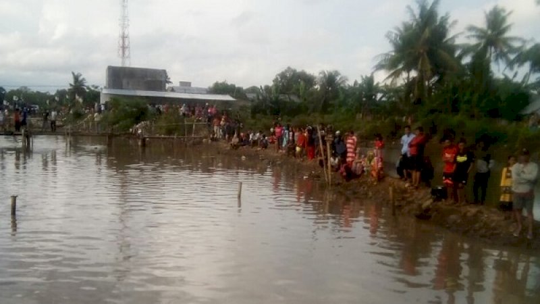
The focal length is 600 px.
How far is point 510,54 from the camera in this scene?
35031 millimetres

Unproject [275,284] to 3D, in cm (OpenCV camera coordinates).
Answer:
(9, 201, 915)

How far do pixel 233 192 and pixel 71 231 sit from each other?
7.14 meters

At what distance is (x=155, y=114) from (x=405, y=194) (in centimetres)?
3431

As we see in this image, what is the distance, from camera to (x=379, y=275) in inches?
385

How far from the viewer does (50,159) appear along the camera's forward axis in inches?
1172

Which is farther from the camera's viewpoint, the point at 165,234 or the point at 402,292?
the point at 165,234

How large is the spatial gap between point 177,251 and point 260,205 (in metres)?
5.93

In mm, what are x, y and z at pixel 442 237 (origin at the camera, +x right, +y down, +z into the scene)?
(3672, 1818, 12836)

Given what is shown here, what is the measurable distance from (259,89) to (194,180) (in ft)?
95.2

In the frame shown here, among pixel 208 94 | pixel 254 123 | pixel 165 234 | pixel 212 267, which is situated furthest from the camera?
pixel 208 94

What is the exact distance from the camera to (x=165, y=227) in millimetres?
13148

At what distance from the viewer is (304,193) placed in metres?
19.1

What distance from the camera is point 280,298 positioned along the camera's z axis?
8.51 metres

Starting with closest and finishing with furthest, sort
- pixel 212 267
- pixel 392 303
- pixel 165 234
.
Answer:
pixel 392 303 < pixel 212 267 < pixel 165 234

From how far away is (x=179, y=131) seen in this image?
42594 millimetres

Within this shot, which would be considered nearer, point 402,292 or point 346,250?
point 402,292

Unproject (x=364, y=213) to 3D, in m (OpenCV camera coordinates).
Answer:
(2.46, 1.60, 15.75)

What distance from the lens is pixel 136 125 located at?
46.6 metres

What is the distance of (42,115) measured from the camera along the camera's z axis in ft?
190

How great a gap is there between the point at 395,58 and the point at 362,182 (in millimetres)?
16837

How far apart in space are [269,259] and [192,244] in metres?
1.76

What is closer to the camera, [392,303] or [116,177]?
[392,303]
